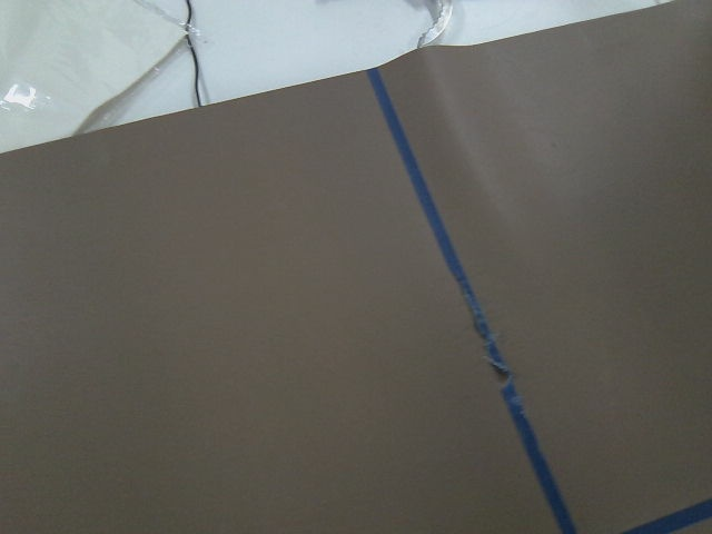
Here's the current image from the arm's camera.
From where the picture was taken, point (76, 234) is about 393 millimetres away.
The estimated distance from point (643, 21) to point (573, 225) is 229 millimetres.
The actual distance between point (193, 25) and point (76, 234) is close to 330 millimetres.
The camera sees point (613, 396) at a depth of 360 millimetres.
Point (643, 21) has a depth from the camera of 477 millimetres.
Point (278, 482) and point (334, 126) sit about 276 millimetres from each other.
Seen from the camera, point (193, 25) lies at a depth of 599 millimetres.
